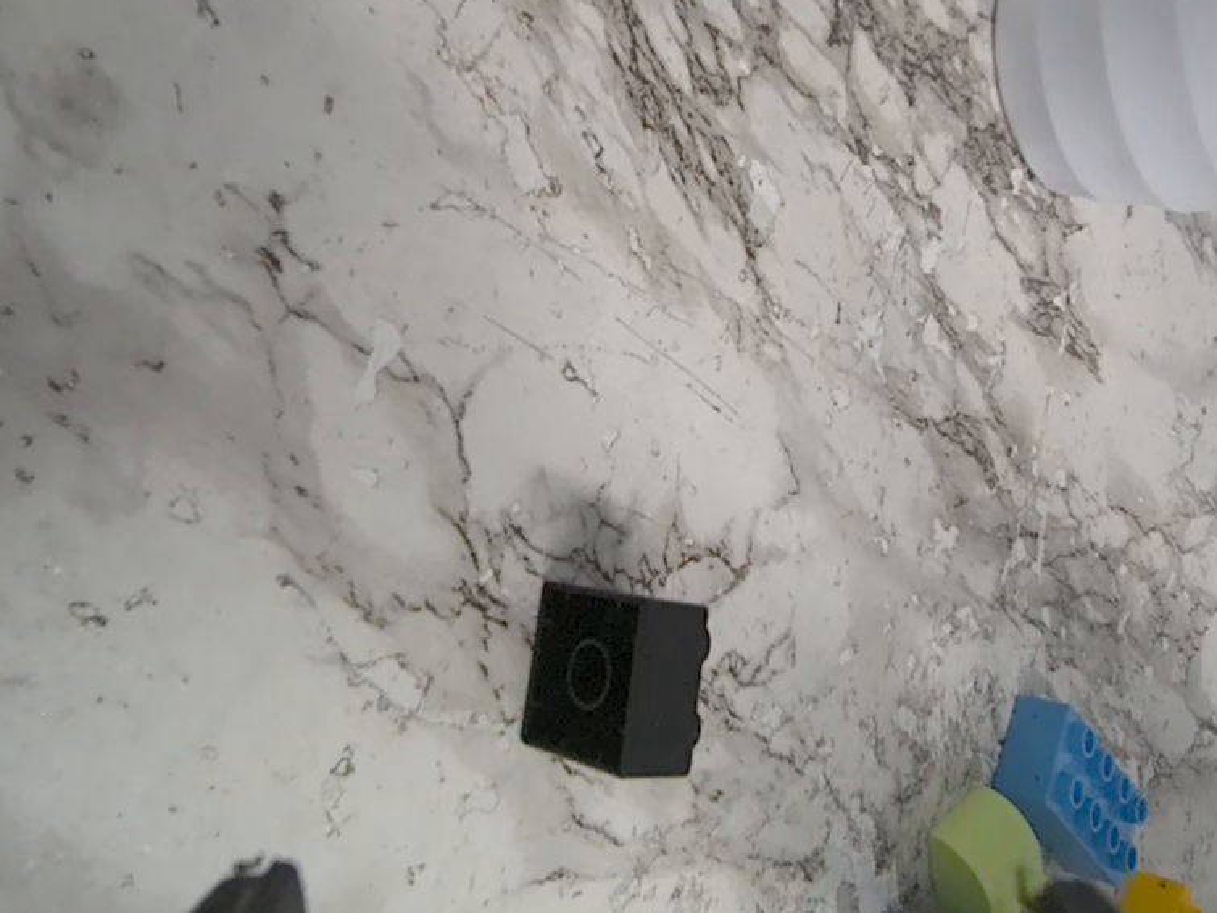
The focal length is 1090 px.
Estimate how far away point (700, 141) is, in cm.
27.9
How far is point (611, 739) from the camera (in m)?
0.216
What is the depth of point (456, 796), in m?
0.219
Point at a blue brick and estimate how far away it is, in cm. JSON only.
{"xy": [1067, 781], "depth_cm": 34.7}
